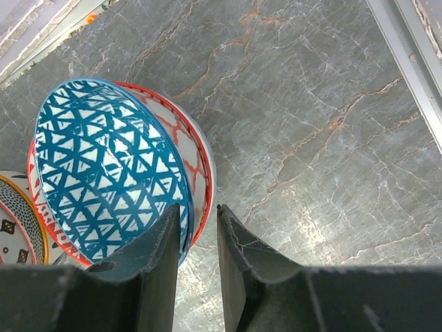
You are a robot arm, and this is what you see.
Relative to my fingertips, how far to the side is the blue bowl located at (108, 165)?
Answer:
Left by 2.4 in.
How much more must the gripper move forward for its fingers to be level with the red bowl located at (198, 161)?
Answer:
About 1.1 in.
If the end effector travels 3.4 in straight along where it's pointed, does it stop short of the blue bowl located at (108, 165)? Answer yes or no.
Answer:
No.
